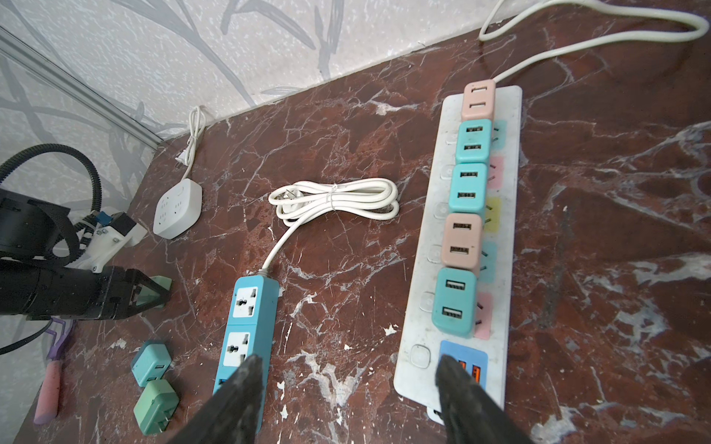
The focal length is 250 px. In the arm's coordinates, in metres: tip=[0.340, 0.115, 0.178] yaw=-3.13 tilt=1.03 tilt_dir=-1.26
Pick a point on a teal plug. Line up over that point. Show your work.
Teal plug: pixel (455, 290)
Where the gripper would land: (418, 367)
Offset right in the picture ≈ 0.041 m
Offset up in the picture ≈ 0.044 m
Picture right, in the arm's axes = (cos(yaw), sin(yaw)) = (cos(-3.13), sin(-3.13)) = (-1.000, -0.012)
Picture up, in the arm's axes = (-sin(yaw), cos(yaw)) = (0.012, -1.000)
Move = offset right × picture right + offset up × picture up = 0.041 × (-1.000, -0.012) + 0.044 × (0.012, -1.000) = (-0.040, -0.044) m
New position = tip + move = (0.340, 0.115) + (-0.040, -0.044) = (0.300, 0.071) m
Length of the move = √((-0.040)² + (-0.044)²) = 0.059 m
Lined up before moving (within 0.02 m)? 0.059 ≥ 0.02, so no
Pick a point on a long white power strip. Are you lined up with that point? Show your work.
Long white power strip: pixel (420, 343)
Where the gripper would land: (418, 367)
Offset right in the picture ≈ 0.004 m
Offset up in the picture ≈ 0.017 m
Picture right, in the arm's axes = (cos(yaw), sin(yaw)) = (cos(-3.13), sin(-3.13)) = (-1.000, -0.012)
Picture up, in the arm's axes = (-sin(yaw), cos(yaw)) = (0.012, -1.000)
Move = offset right × picture right + offset up × picture up = 0.004 × (-1.000, -0.012) + 0.017 × (0.012, -1.000) = (-0.004, -0.017) m
New position = tip + move = (0.340, 0.115) + (-0.004, -0.017) = (0.336, 0.098) m
Length of the move = √((-0.004)² + (-0.017)²) = 0.017 m
Lined up (within 0.02 m)? 0.017 < 0.02, so yes
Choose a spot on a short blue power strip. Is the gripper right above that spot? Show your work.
Short blue power strip: pixel (255, 296)
Where the gripper would land: (418, 367)
Offset right in the picture ≈ -0.188 m
Offset up in the picture ≈ 0.073 m
Picture right, in the arm's axes = (cos(yaw), sin(yaw)) = (cos(-3.13), sin(-3.13)) = (-1.000, -0.012)
Picture up, in the arm's axes = (-sin(yaw), cos(yaw)) = (0.012, -1.000)
Move = offset right × picture right + offset up × picture up = -0.188 × (-1.000, -0.012) + 0.073 × (0.012, -1.000) = (0.189, -0.071) m
New position = tip + move = (0.340, 0.115) + (0.189, -0.071) = (0.529, 0.044) m
Length of the move = √(0.189² + (-0.071)²) = 0.202 m
Lined up (within 0.02 m)? 0.202 ≥ 0.02, so no
